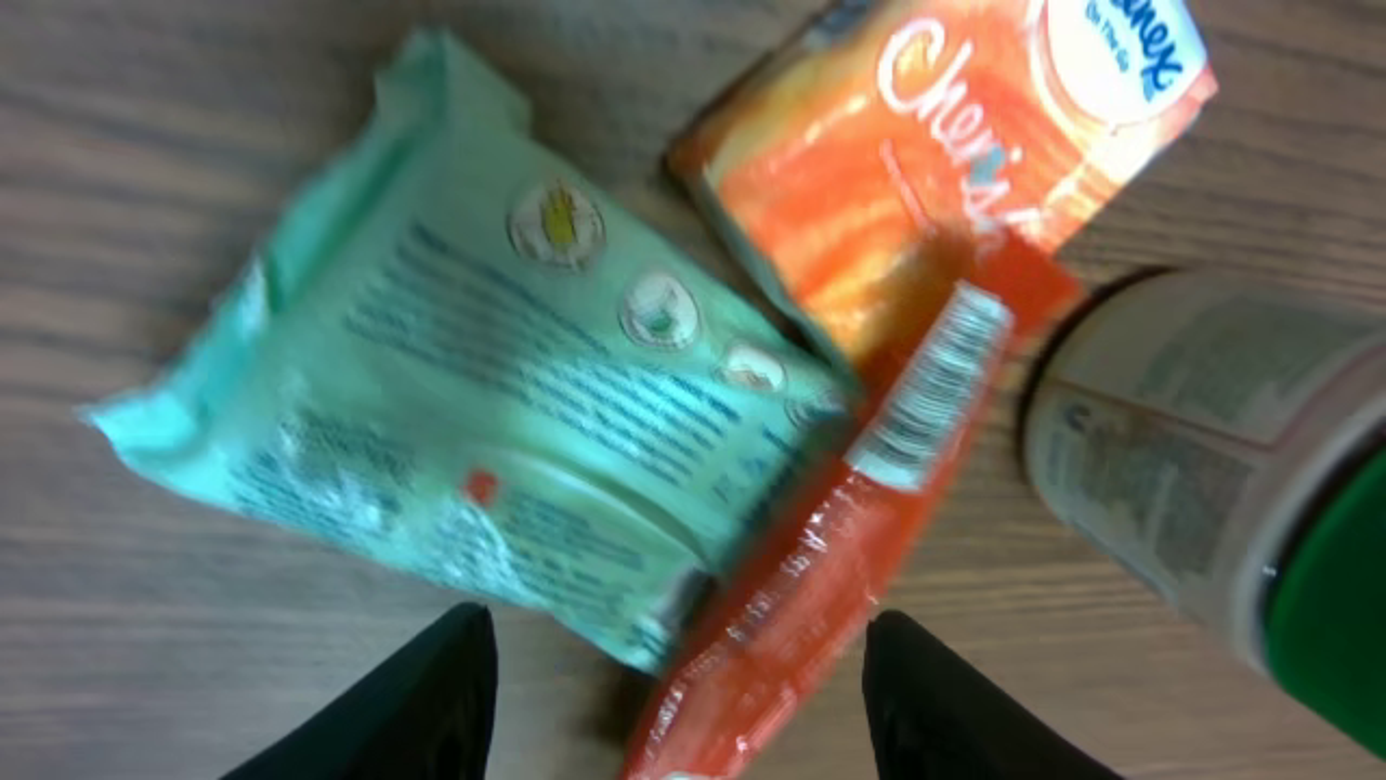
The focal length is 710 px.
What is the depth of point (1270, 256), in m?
0.17
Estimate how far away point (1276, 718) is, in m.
0.26
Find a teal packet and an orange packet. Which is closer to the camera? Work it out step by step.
Teal packet: at (473, 391), depth ≈ 9.9 cm
Orange packet: at (791, 609), depth ≈ 12.5 cm
Comparison: 9.9 < 12.5
Closer to the camera: teal packet
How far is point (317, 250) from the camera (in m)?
0.09
